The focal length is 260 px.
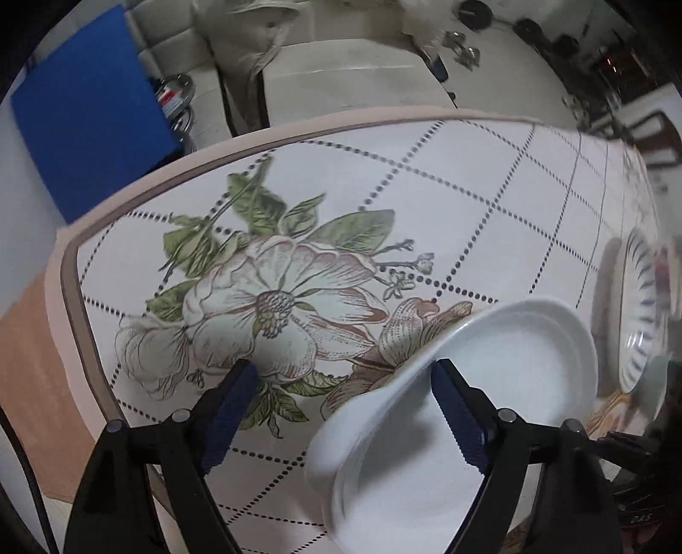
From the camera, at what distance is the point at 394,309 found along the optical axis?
122 millimetres

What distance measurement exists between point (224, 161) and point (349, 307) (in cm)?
10.1

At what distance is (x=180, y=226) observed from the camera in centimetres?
11.4

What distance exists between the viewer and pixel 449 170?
128 mm

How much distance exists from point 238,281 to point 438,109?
0.524 ft

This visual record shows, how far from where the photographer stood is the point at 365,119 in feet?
0.414

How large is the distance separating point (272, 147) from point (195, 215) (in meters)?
0.054

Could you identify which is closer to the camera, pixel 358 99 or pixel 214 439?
pixel 214 439

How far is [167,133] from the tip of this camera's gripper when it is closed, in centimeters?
50.4

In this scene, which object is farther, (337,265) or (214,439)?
(337,265)

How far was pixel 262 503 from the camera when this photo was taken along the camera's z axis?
0.110 metres

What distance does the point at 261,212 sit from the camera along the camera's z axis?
0.119 m

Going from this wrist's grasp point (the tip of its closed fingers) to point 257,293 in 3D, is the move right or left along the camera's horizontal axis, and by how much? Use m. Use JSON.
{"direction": "left", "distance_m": 0.039}

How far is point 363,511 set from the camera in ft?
0.370

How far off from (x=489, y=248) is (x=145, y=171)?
1.758 ft

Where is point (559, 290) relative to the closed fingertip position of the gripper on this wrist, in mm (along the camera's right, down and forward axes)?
(148, -34, 2)

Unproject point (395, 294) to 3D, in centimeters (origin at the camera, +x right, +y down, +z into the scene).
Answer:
(2.5, 0.2, 12.2)

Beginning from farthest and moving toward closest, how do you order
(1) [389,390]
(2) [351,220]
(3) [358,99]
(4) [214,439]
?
(3) [358,99]
(2) [351,220]
(1) [389,390]
(4) [214,439]

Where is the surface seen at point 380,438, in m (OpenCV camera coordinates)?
(0.019, 0.075, 0.115)

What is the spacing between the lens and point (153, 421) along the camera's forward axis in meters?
0.107

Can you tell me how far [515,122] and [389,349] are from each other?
0.193m

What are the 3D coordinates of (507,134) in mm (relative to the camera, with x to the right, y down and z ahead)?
(119, -111, 135)

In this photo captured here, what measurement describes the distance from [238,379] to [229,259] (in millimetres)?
56

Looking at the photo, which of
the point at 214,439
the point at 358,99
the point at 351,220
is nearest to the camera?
the point at 214,439

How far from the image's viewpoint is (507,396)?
12.6 cm

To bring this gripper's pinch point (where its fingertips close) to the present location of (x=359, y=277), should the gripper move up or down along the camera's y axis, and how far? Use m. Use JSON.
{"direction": "up", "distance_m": 0.040}

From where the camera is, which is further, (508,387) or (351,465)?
(508,387)
